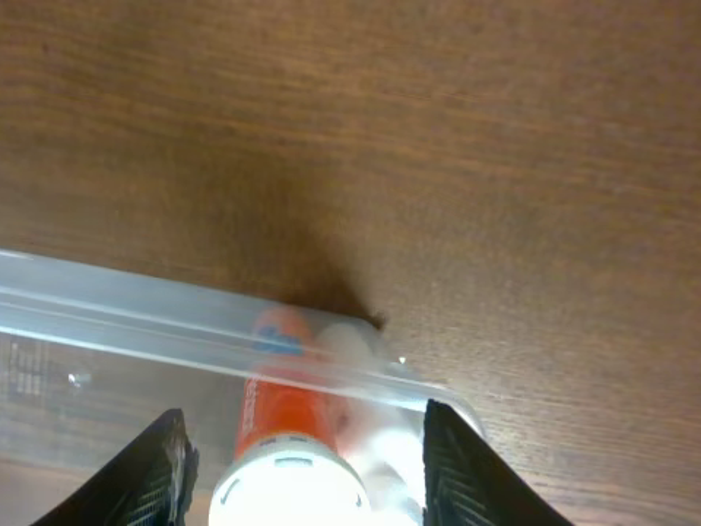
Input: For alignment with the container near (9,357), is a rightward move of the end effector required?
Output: No.
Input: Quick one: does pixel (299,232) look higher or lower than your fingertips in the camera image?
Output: Higher.
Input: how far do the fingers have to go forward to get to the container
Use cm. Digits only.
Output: 12.6
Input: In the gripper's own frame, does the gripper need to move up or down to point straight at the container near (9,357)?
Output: down
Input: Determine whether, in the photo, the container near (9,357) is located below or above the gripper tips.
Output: Above.
